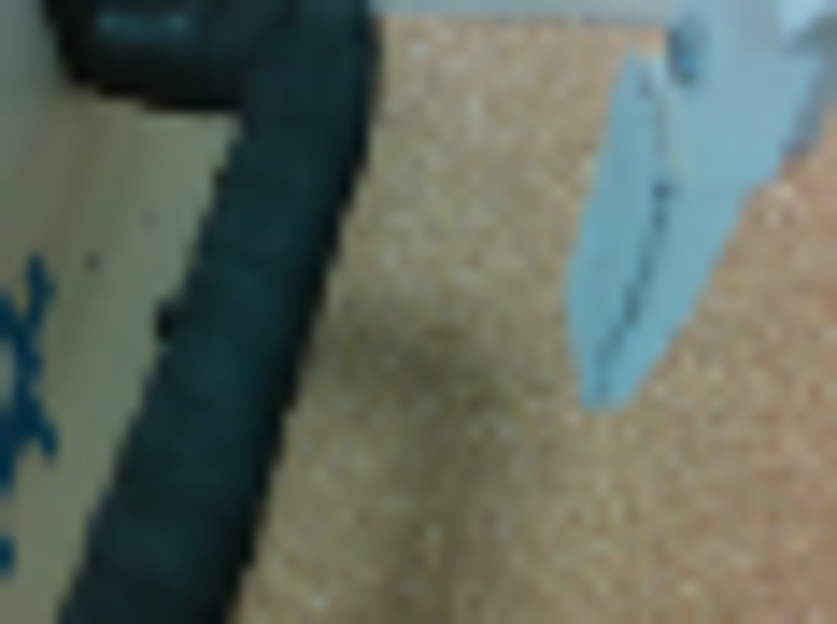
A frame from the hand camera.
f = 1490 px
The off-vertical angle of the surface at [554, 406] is 90°.
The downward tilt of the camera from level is 54°.
